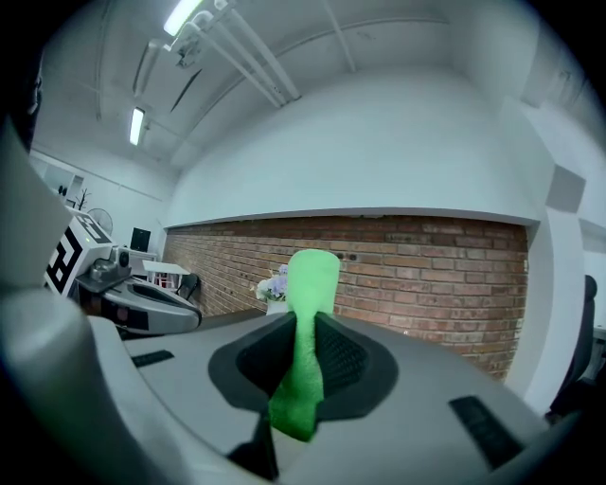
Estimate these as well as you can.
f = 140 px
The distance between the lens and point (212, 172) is 5 ft.
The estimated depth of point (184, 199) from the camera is 7 ft.
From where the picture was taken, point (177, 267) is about 6 ft away.
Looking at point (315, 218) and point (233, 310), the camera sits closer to point (315, 218).
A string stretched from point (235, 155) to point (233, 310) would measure 5 ft.
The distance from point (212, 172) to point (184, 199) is 4 ft.
